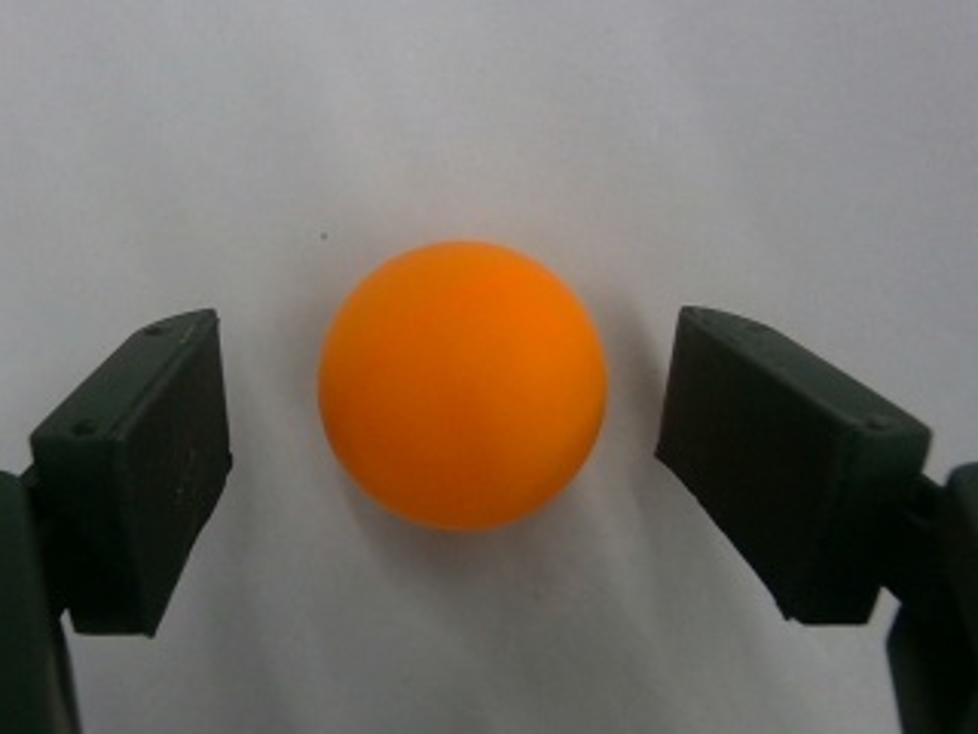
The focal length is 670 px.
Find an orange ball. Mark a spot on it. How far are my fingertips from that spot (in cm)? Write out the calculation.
Where the fingertips would meet: at (451, 405), depth ≈ 11.2 cm
Orange ball: at (459, 359), depth ≈ 8.3 cm
Forward = object depth - fingertip depth = 8.3 - 11.2 = -2.9 cm
Right of the fingertips ≈ -0.1 cm
Down from the fingertips ≈ -0.7 cm
Distance = √(forward² + right² + down²) = √((-2.9)² + (-0.1)² + (-0.7)²) = 3.0 cm
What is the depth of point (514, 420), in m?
0.08
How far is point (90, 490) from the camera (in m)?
0.07
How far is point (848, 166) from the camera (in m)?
0.11
